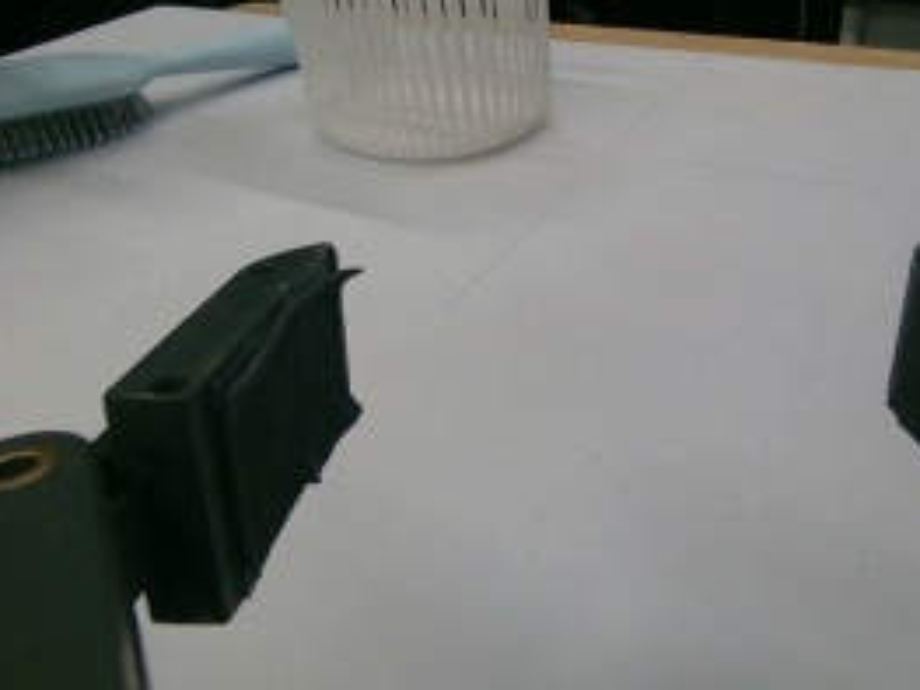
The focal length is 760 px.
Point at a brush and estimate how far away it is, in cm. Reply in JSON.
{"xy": [33, 106], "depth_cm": 37.2}
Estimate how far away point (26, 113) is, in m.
0.371
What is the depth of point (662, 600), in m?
0.165
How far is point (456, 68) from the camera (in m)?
0.329
